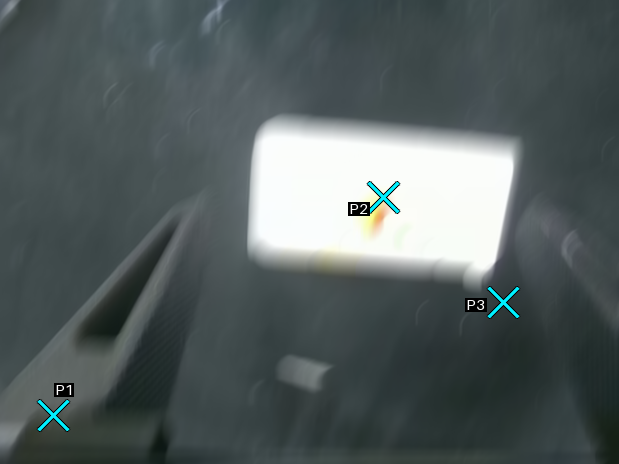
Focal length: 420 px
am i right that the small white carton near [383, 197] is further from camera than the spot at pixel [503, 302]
no
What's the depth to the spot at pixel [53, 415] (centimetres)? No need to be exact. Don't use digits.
seven centimetres
